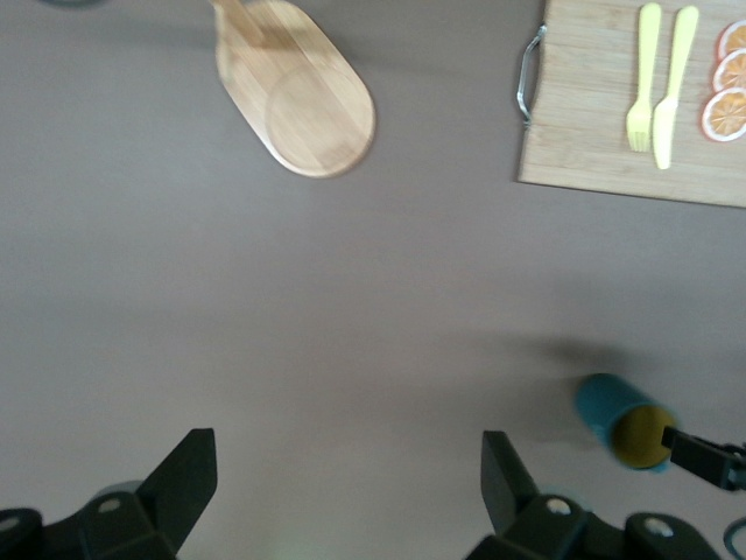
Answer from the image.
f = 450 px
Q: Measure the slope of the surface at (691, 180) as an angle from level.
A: 3°
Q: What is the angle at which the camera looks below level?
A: 82°
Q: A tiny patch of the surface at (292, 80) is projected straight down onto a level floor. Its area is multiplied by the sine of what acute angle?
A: 90°
